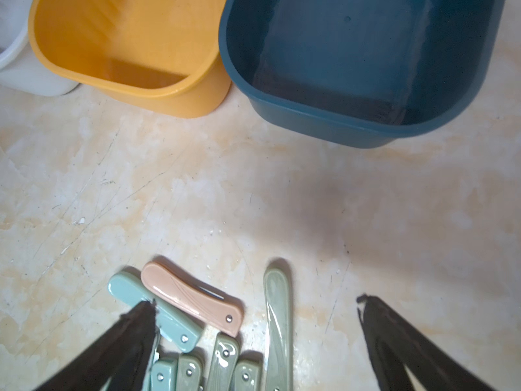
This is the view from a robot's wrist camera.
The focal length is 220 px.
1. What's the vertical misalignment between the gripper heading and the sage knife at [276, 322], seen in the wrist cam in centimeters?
8.7 cm down
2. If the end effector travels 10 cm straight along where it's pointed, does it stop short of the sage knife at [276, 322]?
no
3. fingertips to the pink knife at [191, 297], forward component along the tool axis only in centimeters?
around 7.2 cm
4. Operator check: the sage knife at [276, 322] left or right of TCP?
right
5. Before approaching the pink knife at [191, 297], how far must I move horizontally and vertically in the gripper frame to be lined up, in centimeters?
5.6 cm left / 7.5 cm down
